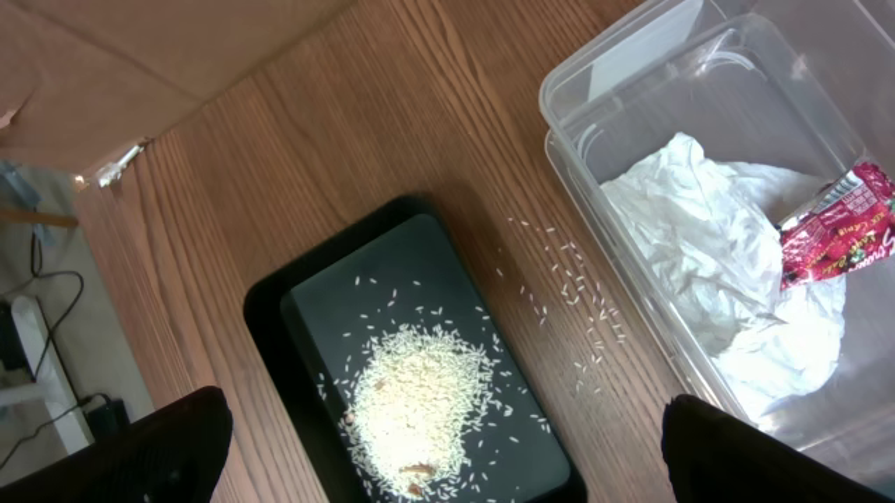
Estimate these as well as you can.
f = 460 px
With 70 centimeters more along my pointing direction, would I still be short of the black tray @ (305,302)? Answer: No
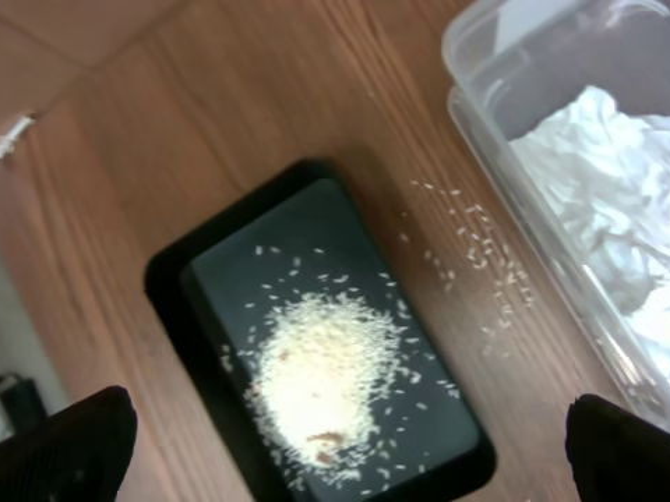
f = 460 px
With 60 centimeters more along my pointing direction, would I still be short of the black tray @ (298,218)? Answer: No
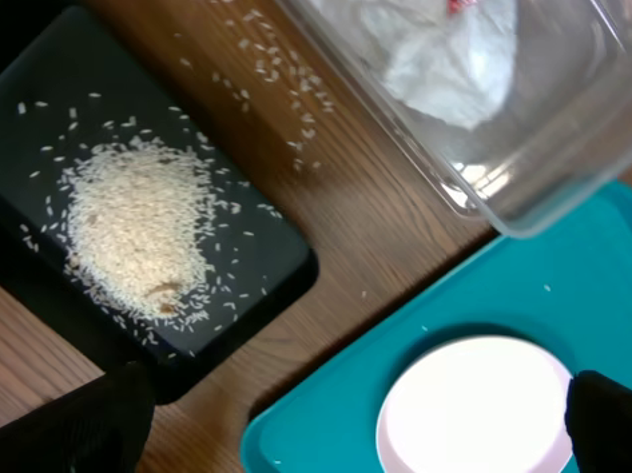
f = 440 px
With 40 centimeters more along my pointing direction, would I still be short of the black tray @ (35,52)? Answer: No
